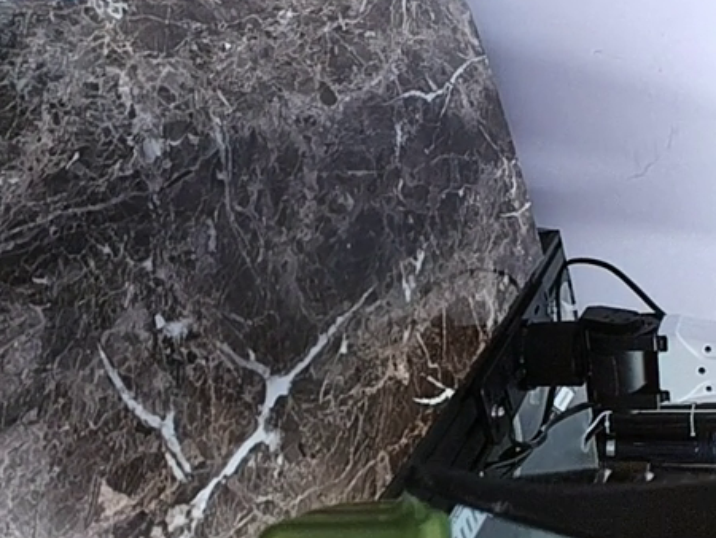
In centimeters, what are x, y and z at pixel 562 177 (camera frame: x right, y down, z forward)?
(24.9, -11.2, 62.8)

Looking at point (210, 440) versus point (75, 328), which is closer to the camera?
point (75, 328)

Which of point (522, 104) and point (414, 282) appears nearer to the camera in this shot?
point (414, 282)

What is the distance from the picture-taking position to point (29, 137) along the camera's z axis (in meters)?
0.18

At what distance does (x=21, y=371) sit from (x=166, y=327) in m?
0.07

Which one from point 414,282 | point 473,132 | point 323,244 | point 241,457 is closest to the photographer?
point 241,457

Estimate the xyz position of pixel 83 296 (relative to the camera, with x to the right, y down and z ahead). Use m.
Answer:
(-0.108, 0.010, 0.196)

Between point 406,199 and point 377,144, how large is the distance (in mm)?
46

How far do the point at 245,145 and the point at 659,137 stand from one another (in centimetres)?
49.4

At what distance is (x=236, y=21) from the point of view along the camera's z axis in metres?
0.27

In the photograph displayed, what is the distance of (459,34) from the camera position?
0.49 meters

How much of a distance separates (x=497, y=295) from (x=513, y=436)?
0.14 meters

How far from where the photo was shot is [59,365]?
0.18 meters

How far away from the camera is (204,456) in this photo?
0.23m

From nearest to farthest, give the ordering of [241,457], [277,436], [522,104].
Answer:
[241,457]
[277,436]
[522,104]

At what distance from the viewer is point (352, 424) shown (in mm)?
317

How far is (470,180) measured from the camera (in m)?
0.47

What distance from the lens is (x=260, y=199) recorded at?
27.6 centimetres

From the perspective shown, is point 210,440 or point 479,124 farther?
point 479,124

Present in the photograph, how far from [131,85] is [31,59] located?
0.160ft

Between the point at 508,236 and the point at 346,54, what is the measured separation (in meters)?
0.27

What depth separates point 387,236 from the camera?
36.3 cm

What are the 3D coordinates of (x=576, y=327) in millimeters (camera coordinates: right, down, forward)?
(196, 51, 461)
